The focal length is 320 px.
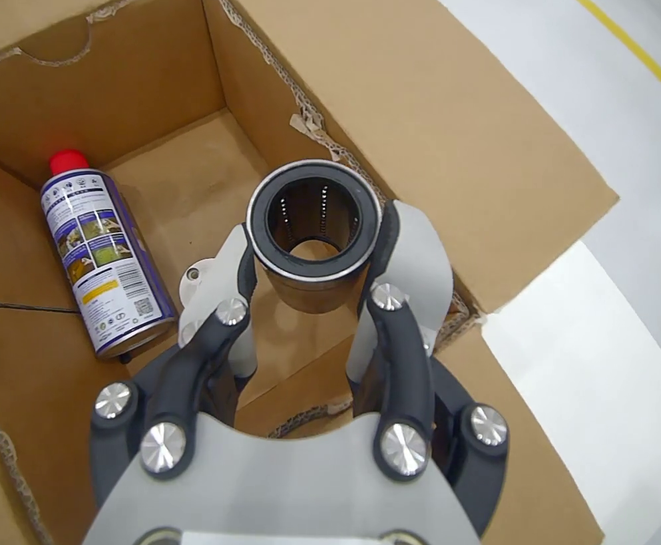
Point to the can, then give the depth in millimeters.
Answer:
(105,250), 239 millimeters

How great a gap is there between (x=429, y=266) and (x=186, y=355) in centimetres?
7.0

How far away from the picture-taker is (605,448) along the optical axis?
0.339 meters

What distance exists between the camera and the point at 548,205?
0.184 meters

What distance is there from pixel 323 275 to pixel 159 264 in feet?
0.844

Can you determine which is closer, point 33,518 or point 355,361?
point 355,361

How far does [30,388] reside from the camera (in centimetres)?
16.5

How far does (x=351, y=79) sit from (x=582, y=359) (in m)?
0.368

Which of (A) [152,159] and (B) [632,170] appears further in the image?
(B) [632,170]

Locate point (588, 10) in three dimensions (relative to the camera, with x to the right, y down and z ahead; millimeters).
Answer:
(1315, -1300, 1405)

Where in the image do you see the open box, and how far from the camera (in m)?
(415, 110), 0.184 m

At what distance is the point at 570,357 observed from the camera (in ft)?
1.152

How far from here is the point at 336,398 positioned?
178 millimetres

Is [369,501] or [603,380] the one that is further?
[603,380]

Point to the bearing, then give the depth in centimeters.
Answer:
(314, 225), 15.1 centimeters

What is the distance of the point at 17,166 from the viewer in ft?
0.797

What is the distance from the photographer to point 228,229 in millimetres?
316

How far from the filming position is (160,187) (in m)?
0.312

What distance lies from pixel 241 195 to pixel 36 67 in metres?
0.195

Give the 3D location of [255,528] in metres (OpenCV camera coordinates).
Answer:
(-0.012, 0.041, 0.054)
